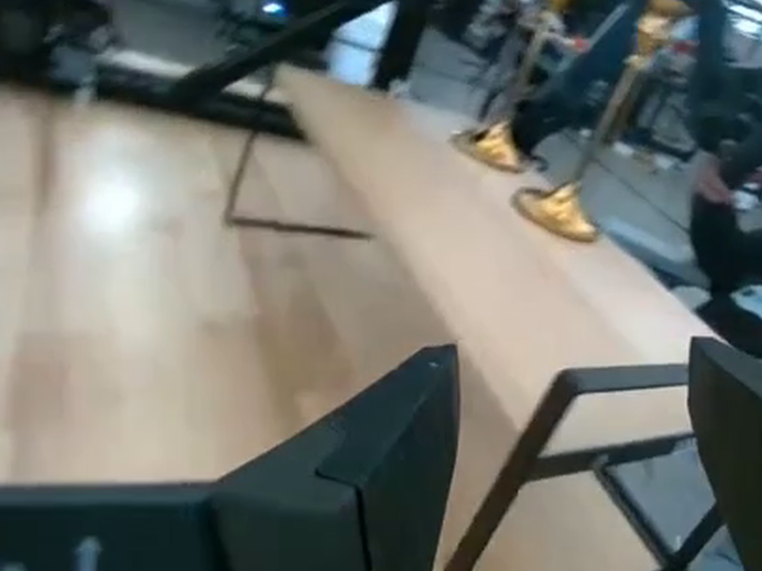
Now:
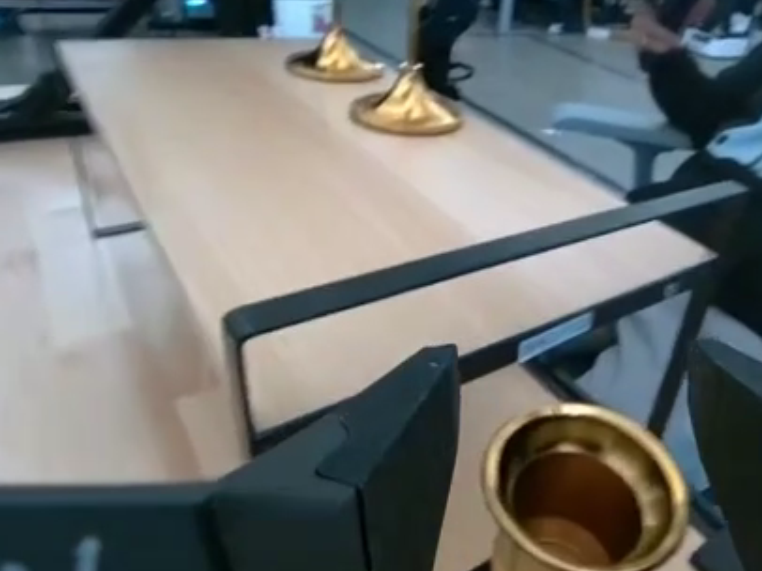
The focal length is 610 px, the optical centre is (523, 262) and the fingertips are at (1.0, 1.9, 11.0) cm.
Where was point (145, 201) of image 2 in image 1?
[394, 236]
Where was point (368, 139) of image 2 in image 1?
[529, 228]
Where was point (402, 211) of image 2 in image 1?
[573, 302]
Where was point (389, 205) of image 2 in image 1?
[562, 294]
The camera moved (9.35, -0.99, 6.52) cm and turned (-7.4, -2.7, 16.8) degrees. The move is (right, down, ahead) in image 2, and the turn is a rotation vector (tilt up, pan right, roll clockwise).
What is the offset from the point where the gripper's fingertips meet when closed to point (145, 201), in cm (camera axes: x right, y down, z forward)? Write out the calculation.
Same point in image 1: (394, 236)
Lens distortion: small
Without the rotation = (394, 236) rotated by (7.4, 2.7, -16.8) degrees = (409, 192)
Shift in x = 409 - 145 = 264 px
Pixels from centre = 409 - 523 = -114 px
Depth = (focal length * move right - pixels from centre * move ahead) / shift = (610 * 9.35 - (-114) * 6.52) / 264 = (5703.5 - (-743.28)) / 264 = 6446.78 / 264 = 24.4 cm
Right of the camera ≈ -15.3 cm
Down from the camera ≈ -2.5 cm
Offset = (right, down, depth) - fingertips = (-15.3, -2.5, 24.4) - (1.0, 1.9, 11.0) = (-16.3, -4.4, 13.4) cm
Is that point where the fingertips would close? no
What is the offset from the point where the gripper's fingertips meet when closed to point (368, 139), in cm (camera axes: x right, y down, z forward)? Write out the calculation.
Same point in image 1: (529, 228)
Lens distortion: small
Without the rotation = (529, 228) rotated by (7.4, 2.7, -16.8) degrees = (536, 144)
Shift in x = 536 - 368 = 168 px
Pixels from centre = 536 - 523 = 13 px
Depth = (focal length * move right - pixels from centre * move ahead) / shift = (610 * 9.35 - 13 * 6.52) / 168 = (5703.5 - 84.76) / 168 = 5618.74 / 168 = 33.4 cm
Right of the camera = (x - centre x) * depth / focal length = (368 - 523) * 33.4 / 610 = -8.5 cm
Down from the camera = (y - centre y) * depth / focal length = (139 - 262) * 33.4 / 610 = -6.7 cm
Offset = (right, down, depth) - fingertips = (-8.5, -6.7, 33.4) - (1.0, 1.9, 11.0) = (-9.5, -8.6, 22.4) cm
Is that point where the fingertips would close? no
